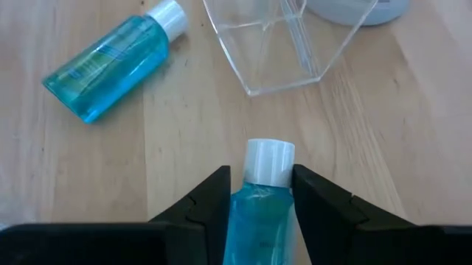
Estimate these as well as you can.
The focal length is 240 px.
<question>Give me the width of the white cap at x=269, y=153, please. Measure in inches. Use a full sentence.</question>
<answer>Edge to edge, the white cap at x=269, y=153 spans 0.8 in.</answer>
